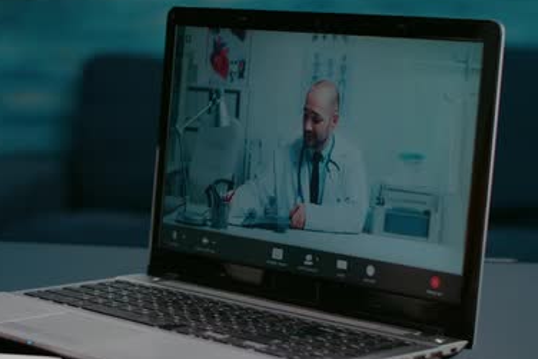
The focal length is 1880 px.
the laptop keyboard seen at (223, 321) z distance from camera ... 4.5 ft
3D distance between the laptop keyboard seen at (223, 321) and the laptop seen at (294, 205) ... 0.4 ft
